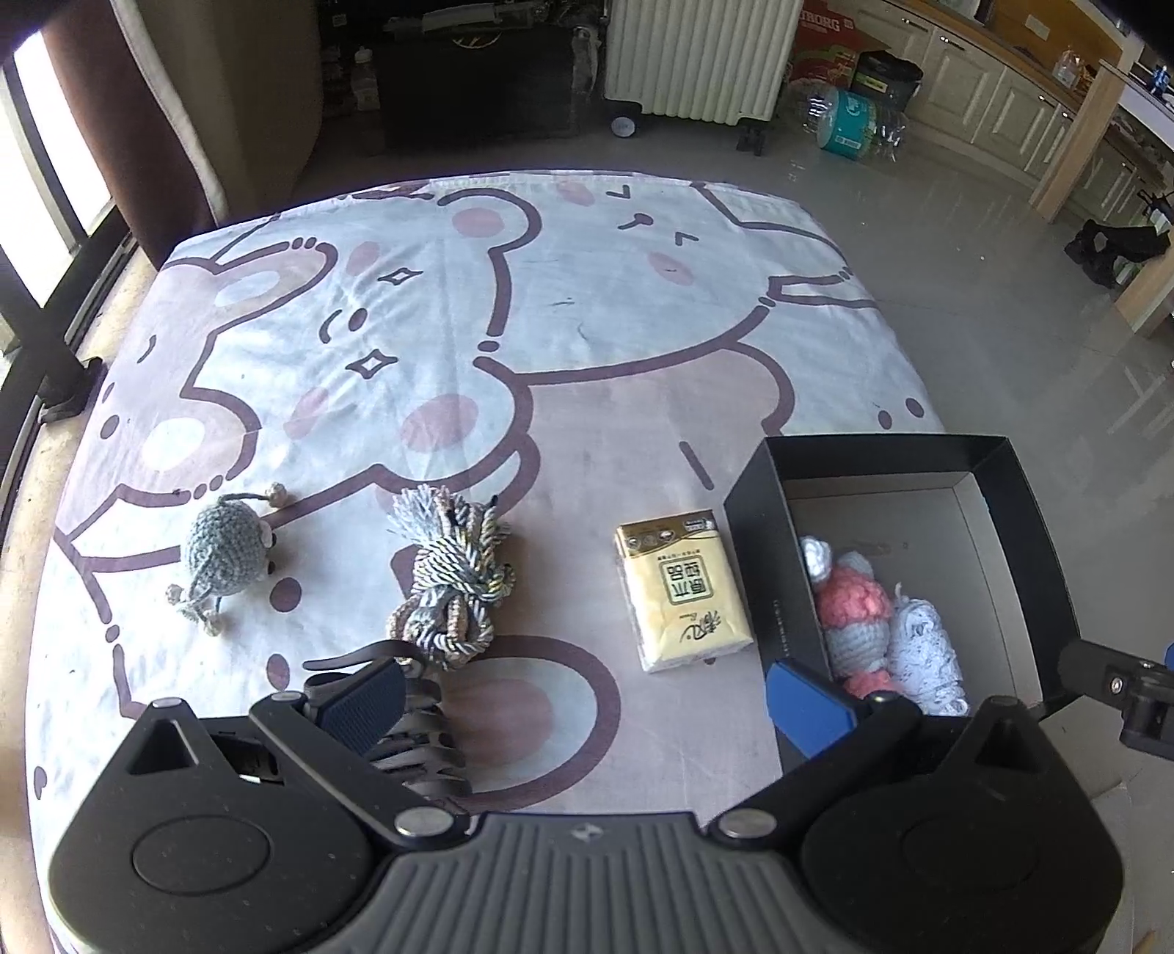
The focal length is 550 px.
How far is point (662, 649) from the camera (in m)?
0.26
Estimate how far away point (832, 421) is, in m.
0.36
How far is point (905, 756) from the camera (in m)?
0.08
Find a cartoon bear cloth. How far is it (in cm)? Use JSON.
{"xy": [439, 309], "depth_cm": 37.8}
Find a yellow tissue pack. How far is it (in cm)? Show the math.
Pixel: (682, 587)
Edges: (666, 516), (698, 659)
Span in the image = sqrt((698 - 666)^2 + (659 - 516)^2) = 147 px
Physical span ≈ 7.6 cm
Distance = focal length * physical span / span in the image = 550 * 7.6 / 147 = 28.4 cm
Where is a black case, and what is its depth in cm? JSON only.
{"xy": [469, 80], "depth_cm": 69.4}
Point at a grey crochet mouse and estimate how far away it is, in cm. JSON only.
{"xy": [223, 553], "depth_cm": 24.0}
